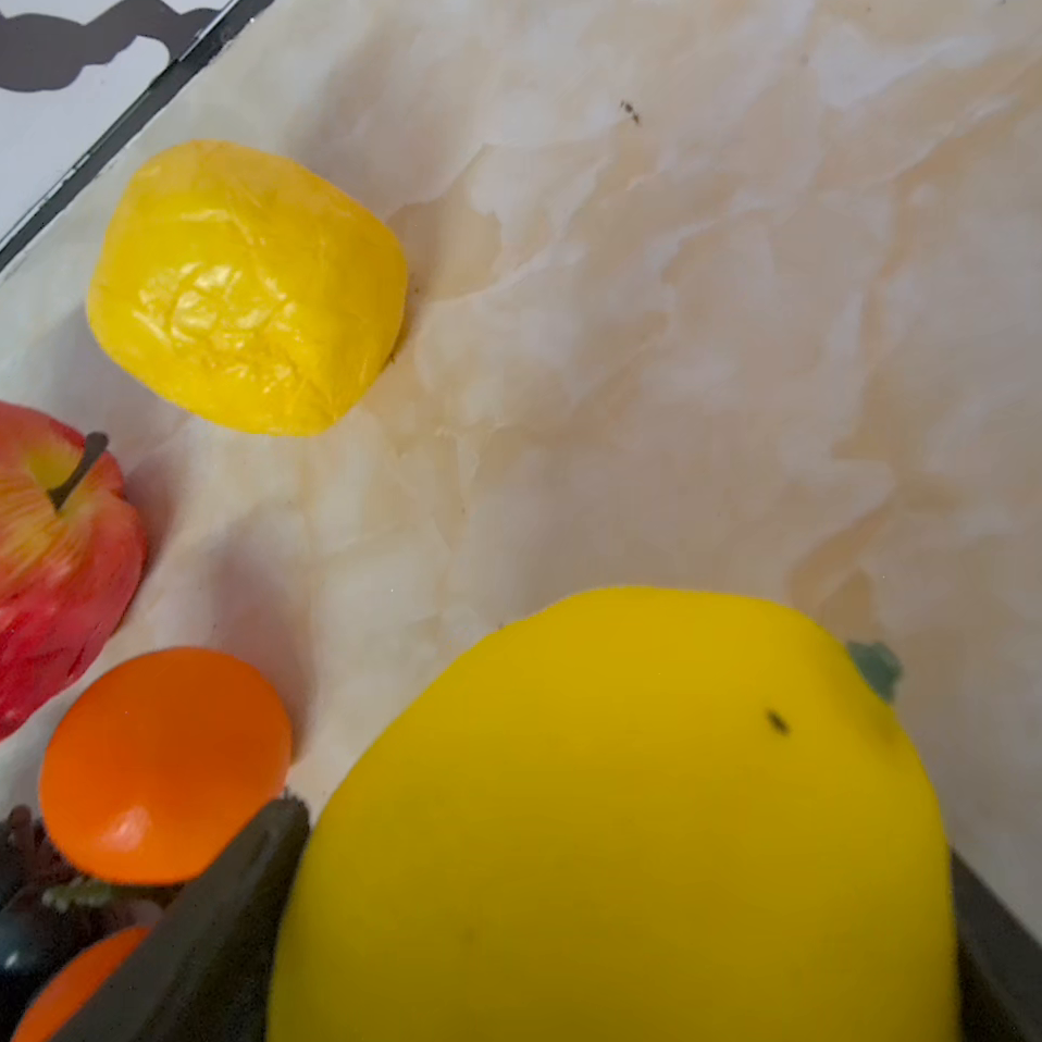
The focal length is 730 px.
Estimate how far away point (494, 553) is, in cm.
14.1
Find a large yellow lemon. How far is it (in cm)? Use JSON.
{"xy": [625, 870], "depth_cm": 5.9}
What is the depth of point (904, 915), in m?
0.061
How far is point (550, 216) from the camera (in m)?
0.146
